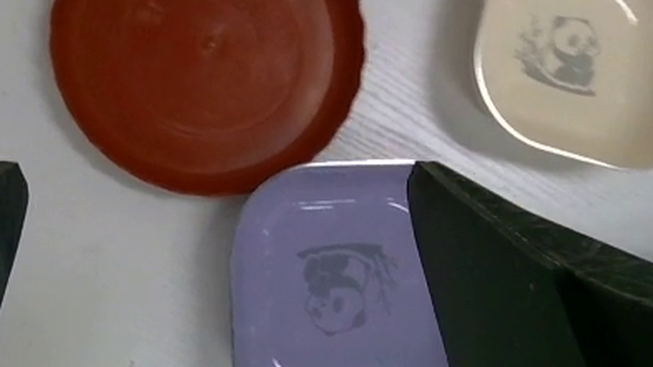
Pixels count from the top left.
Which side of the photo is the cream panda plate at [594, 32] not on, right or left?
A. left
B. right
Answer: A
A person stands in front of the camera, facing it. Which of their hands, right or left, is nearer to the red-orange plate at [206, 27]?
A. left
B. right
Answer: B
